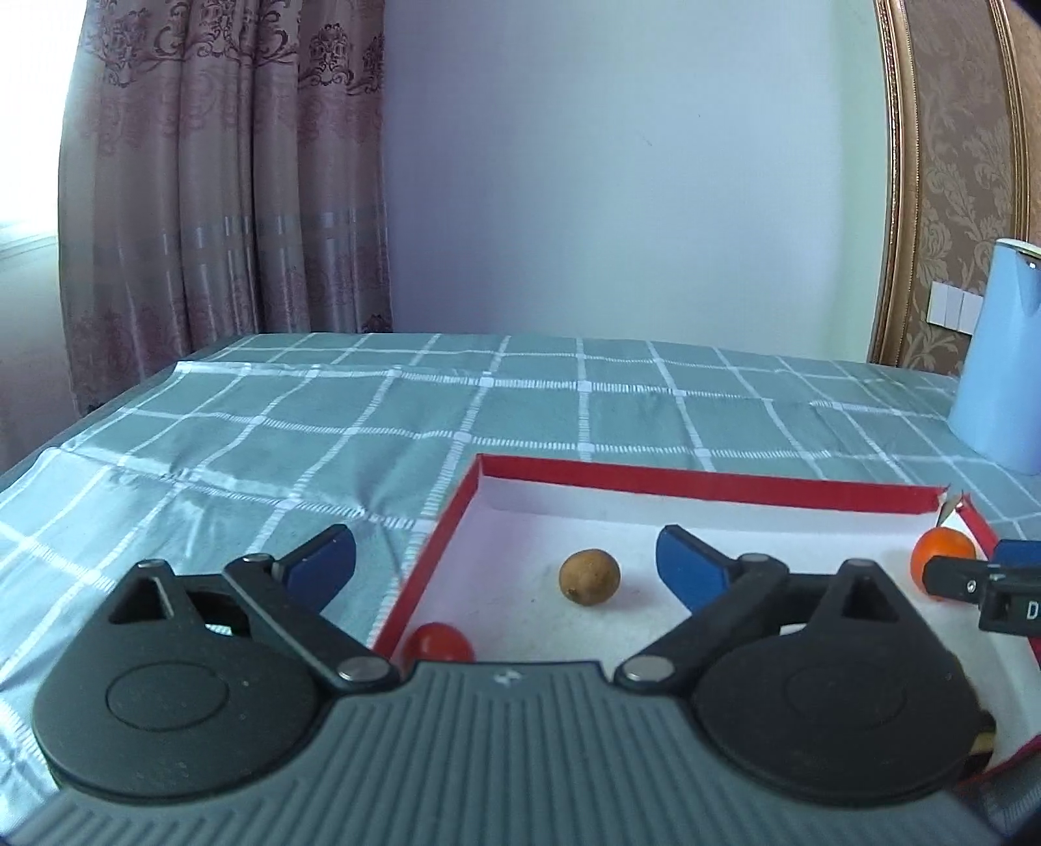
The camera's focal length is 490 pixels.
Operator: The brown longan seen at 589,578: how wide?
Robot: 2.8 cm
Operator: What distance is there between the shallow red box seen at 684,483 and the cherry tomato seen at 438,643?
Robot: 15.9 cm
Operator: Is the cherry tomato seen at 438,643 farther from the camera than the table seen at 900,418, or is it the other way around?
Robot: the table
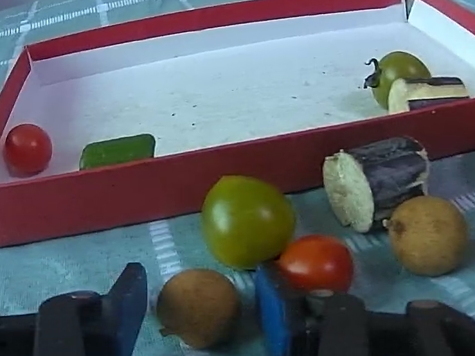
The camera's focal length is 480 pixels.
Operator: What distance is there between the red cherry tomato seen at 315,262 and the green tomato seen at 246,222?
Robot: 2.9 cm
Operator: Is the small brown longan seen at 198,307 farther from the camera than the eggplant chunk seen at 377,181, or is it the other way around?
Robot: the eggplant chunk
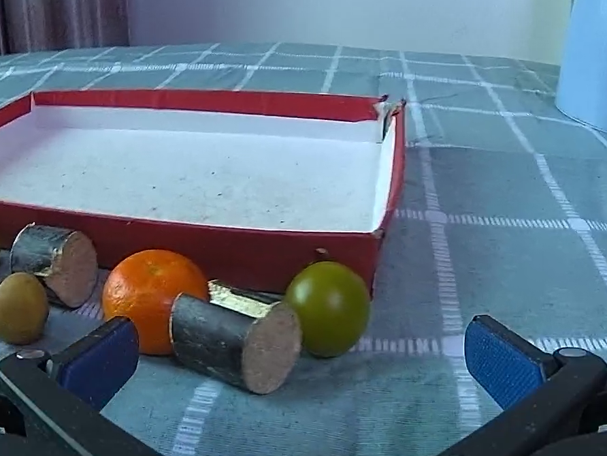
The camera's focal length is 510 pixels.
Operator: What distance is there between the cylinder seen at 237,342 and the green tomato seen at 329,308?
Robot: 3.9 cm
